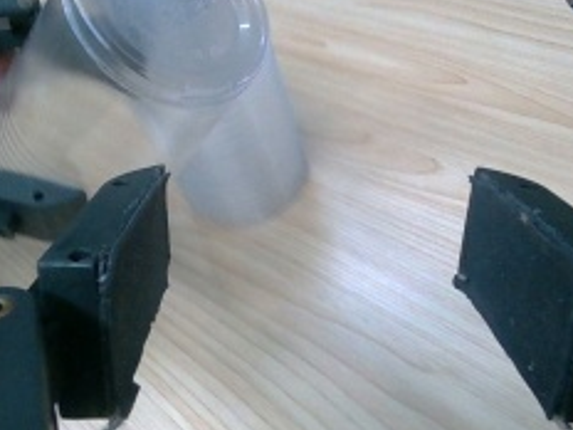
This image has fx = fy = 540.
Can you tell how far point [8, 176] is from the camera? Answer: About 0.143 meters
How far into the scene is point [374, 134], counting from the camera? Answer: About 0.300 meters
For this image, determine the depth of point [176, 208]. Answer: About 0.301 meters
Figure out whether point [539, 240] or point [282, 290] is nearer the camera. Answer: Point [539, 240]
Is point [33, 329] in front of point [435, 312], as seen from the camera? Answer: Yes
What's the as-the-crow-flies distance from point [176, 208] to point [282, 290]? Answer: About 0.085 meters
